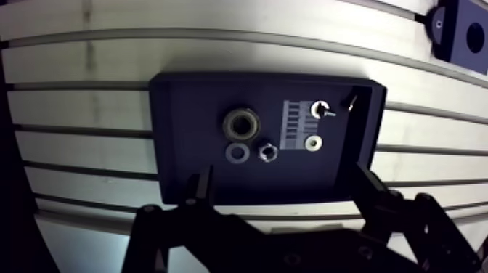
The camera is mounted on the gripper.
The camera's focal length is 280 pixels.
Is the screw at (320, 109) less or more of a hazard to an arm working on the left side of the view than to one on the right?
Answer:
less
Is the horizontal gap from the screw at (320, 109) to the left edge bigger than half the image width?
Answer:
yes
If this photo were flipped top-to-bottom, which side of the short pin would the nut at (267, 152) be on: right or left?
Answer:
left
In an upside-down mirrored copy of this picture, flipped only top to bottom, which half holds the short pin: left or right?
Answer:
right
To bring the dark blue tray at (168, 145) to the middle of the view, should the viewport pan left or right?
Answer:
left
